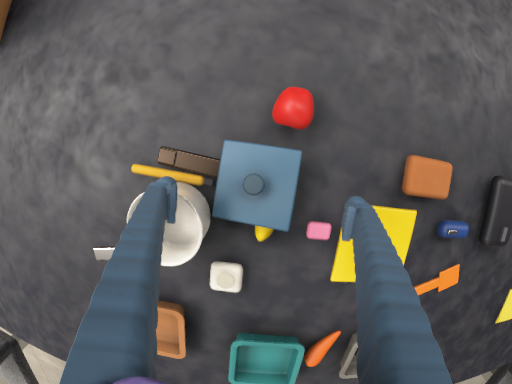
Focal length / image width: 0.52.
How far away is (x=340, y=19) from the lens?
330 mm

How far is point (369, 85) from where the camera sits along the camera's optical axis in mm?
348

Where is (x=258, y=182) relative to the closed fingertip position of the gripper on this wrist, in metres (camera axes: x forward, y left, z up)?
(0.033, 0.002, 0.028)

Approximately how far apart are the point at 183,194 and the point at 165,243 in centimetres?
10.6

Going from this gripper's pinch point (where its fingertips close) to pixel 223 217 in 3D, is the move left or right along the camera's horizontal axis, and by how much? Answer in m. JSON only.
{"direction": "left", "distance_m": 0.050}

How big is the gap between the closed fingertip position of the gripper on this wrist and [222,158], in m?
0.097

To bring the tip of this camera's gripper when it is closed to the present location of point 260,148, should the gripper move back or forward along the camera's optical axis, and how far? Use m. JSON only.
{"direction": "forward", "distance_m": 0.045}

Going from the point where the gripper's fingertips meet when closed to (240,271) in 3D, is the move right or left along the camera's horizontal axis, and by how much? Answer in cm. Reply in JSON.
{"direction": "left", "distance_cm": 2.9}

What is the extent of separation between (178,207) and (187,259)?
0.090 metres

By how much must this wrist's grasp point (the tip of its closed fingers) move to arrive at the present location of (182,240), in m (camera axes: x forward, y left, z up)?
(0.091, 0.118, -0.058)

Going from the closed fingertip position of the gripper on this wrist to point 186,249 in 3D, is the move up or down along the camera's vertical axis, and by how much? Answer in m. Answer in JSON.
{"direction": "down", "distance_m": 0.066}

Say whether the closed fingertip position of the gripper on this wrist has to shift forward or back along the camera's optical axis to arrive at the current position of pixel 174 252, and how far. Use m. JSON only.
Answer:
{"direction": "forward", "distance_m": 0.061}

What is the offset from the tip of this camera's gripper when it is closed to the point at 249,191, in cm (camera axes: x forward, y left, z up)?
(3.5, 1.4, 1.7)

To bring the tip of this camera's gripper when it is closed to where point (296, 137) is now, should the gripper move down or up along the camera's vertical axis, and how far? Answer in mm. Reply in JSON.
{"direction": "up", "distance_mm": 93}

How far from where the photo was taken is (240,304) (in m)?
0.416

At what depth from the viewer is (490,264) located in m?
0.401

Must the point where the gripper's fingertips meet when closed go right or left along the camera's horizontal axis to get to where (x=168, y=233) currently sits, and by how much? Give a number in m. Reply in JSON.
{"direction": "left", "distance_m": 0.140}

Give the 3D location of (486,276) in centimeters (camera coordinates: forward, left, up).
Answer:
(40.7, -50.3, -18.4)

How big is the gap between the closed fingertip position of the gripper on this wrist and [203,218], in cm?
8.4

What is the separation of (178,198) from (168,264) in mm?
100
